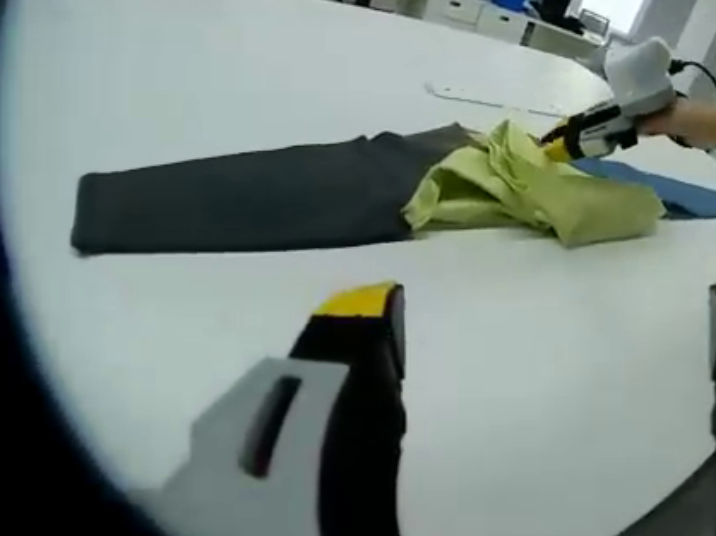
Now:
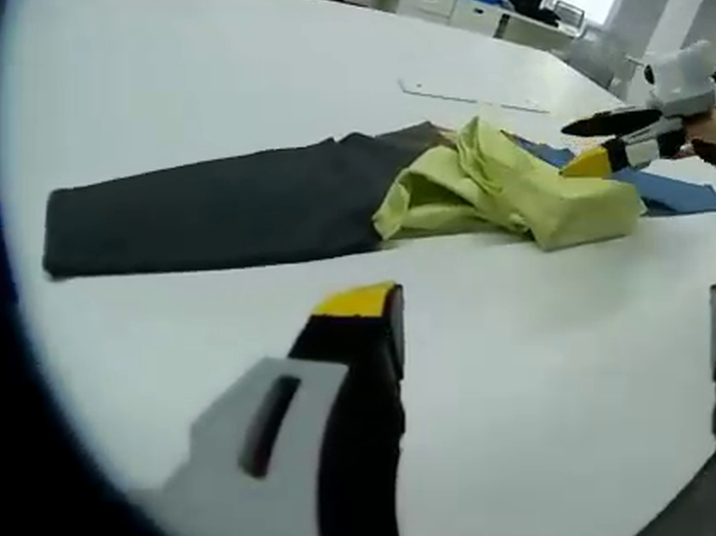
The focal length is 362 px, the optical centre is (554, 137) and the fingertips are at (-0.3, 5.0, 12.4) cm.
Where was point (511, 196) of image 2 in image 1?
[536, 194]
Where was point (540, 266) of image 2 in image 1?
[560, 263]
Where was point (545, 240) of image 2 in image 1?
[567, 237]
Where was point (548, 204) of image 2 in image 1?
[571, 203]
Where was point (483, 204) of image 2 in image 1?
[510, 201]
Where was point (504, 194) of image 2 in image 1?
[529, 192]
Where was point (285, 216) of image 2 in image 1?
[317, 206]
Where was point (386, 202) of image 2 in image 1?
[416, 195]
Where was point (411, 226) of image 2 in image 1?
[441, 219]
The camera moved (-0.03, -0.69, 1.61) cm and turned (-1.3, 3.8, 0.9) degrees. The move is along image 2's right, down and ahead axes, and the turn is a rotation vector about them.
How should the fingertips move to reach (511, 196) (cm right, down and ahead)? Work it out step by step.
Match in image 1: (536, 194)
Lens distortion: small
With the camera's turn undone = (536, 194) rotated by (1.3, -3.8, -0.9) degrees = (513, 186)
Shift in y = 186 − 196 = -10 px
Pixels from centre = 186 − 137 = 49 px
Depth = (focal length × move down − pixels from centre × move ahead) / shift = (362 × (-0.69) − 49 × 1.61) / (-10) = (-249.78 − 78.89) / (-10) = -328.67 / (-10) = 32.9 cm
Right of the camera = (x − centre x) × depth / focal length = (511 − 554) × 32.9 / 362 = -3.9 cm
Down from the camera = (y − centre y) × depth / focal length = (196 − 137) × 32.9 / 362 = 5.4 cm
Offset = (right, down, depth) − fingertips = (-3.9, 5.4, 32.9) − (-0.3, 5.0, 12.4) = (-3.6, 0.4, 20.5) cm
Between the fingers? no
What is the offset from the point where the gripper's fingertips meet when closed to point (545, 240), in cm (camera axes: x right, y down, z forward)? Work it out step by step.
Match in image 1: (567, 237)
Lens distortion: small
With the camera's turn undone = (567, 237) rotated by (1.3, -3.8, -0.9) degrees = (544, 228)
Shift in y = 228 − 240 = -12 px
Pixels from centre = 228 − 137 = 91 px
Depth = (focal length × move down − pixels from centre × move ahead) / shift = (362 × (-0.69) − 91 × 1.61) / (-12) = (-249.78 − 146.51) / (-12) = -396.29 / (-12) = 33.0 cm
Right of the camera ≈ -0.8 cm
Down from the camera ≈ 9.7 cm
Offset = (right, down, depth) − fingertips = (-0.8, 9.7, 33.0) − (-0.3, 5.0, 12.4) = (-0.5, 4.7, 20.6) cm
Between the fingers? no
